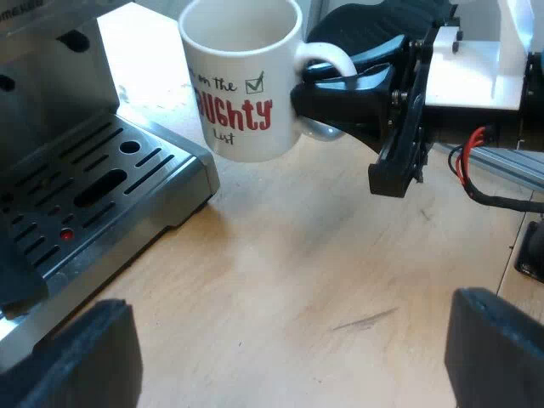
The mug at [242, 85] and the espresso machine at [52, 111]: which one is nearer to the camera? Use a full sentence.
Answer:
Comparing the mug at [242, 85] and the espresso machine at [52, 111], the smaller distance from the camera belongs to the mug.
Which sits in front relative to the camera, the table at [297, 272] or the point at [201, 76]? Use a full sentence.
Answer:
Of the point at [201, 76] and the table at [297, 272], the one nearer the lens is the point at [201, 76].
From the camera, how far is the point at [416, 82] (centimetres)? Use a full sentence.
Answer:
The image puts the point at [416, 82] at a depth of 30.9 cm.
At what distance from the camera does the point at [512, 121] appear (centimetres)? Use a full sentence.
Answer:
The point at [512, 121] sits 29.6 cm from the camera.
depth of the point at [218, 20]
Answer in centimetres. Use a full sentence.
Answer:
The distance from the camera to the point at [218, 20] comes out to 35.6 cm.
